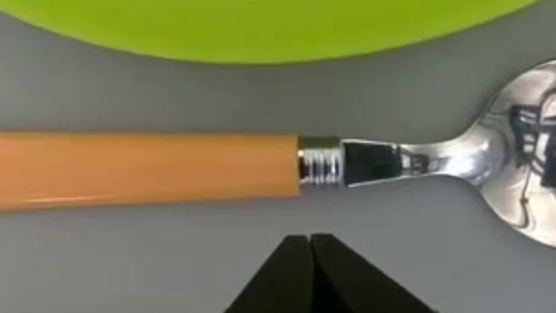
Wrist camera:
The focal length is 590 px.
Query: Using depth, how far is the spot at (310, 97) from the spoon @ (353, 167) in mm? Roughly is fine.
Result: Approximately 18 mm.
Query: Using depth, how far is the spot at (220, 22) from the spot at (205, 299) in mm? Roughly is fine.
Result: Approximately 65 mm.
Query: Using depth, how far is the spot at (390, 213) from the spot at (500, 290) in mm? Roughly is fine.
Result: Approximately 30 mm.
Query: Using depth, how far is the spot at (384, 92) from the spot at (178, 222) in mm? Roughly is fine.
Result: Approximately 56 mm.
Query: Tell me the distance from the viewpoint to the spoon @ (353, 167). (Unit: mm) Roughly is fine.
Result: Approximately 129 mm.
